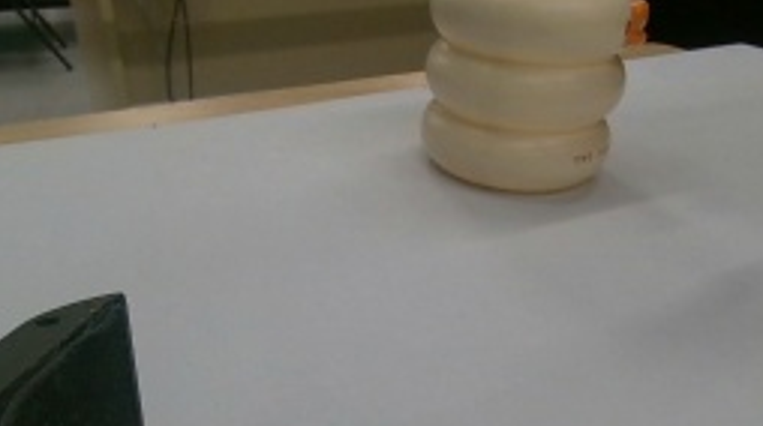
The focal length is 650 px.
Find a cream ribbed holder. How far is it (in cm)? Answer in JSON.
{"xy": [539, 19], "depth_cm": 28.7}
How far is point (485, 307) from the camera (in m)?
0.254
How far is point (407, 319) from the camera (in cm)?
24.5
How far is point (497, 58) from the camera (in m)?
0.304
